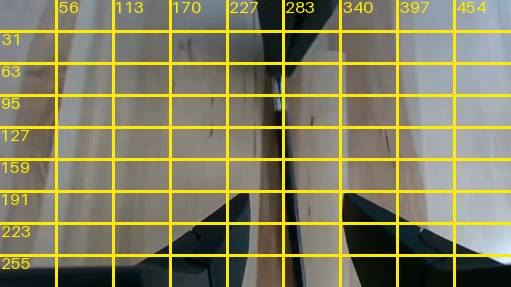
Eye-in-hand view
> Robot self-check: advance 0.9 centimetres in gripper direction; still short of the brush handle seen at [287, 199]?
yes
